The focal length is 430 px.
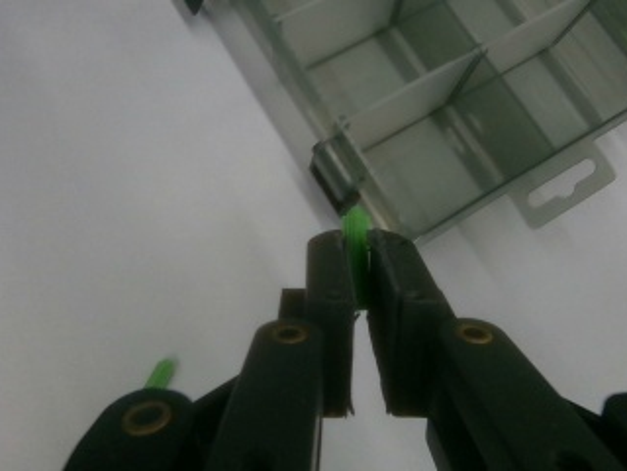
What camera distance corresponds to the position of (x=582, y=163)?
16.5cm

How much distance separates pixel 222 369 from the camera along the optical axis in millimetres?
172

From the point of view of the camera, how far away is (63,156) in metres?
0.188

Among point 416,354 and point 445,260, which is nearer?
point 416,354

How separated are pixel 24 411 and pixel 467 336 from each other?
177 millimetres

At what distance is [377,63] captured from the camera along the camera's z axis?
20.2 cm

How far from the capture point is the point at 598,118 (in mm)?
199

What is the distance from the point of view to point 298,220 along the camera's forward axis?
0.186 metres

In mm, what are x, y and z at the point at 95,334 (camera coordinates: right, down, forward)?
(-89, 40, 173)

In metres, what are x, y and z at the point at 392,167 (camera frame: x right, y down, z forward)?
(0.036, -0.030, 0.192)

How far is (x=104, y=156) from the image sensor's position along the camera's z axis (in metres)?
0.188

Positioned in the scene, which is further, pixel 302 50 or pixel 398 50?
pixel 398 50

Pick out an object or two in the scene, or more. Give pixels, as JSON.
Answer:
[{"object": "green peg", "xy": [355, 236]}]

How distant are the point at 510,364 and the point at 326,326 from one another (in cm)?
2.9

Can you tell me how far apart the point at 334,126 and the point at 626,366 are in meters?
0.159

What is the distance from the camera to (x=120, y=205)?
18.4 cm

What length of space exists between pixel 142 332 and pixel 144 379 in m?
0.019
